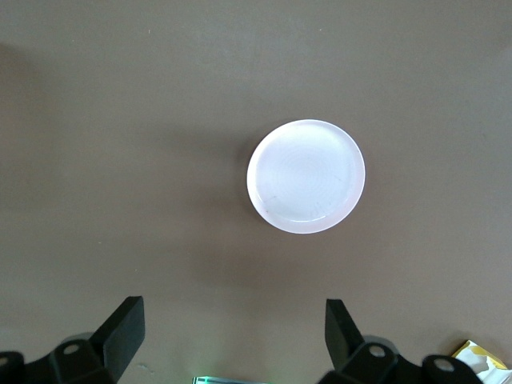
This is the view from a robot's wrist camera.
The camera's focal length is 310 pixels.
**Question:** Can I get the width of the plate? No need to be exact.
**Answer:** 18 cm

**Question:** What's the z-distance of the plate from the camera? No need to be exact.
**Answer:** 49 cm

